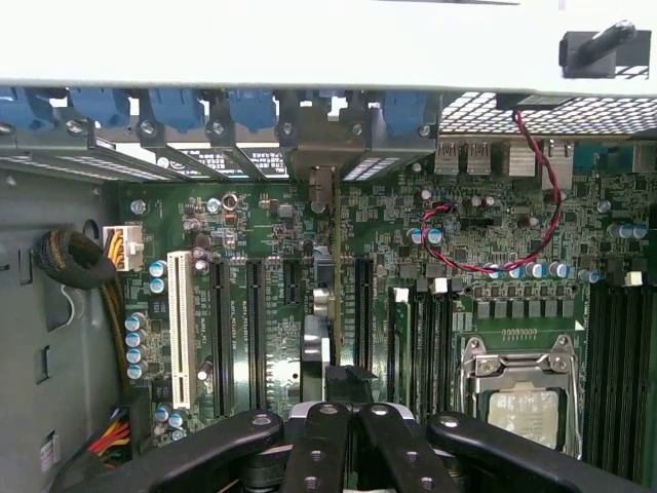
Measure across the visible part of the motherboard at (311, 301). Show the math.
Real size ≈ 27.8 cm
Edges: (126, 301), (600, 301)
Apparent size = 600 − 126 = 474 px
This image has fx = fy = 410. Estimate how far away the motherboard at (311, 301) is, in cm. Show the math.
Depth = focal length × real size ÷ apparent size = 410 × 27.8 ÷ 474 = 24.0 cm
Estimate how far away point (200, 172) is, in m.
0.19
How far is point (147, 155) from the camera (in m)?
0.15
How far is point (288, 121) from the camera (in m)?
0.12
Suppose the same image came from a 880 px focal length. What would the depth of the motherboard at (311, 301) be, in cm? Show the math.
Depth = focal length × real size ÷ apparent size = 880 × 27.8 ÷ 474 = 51.6 cm
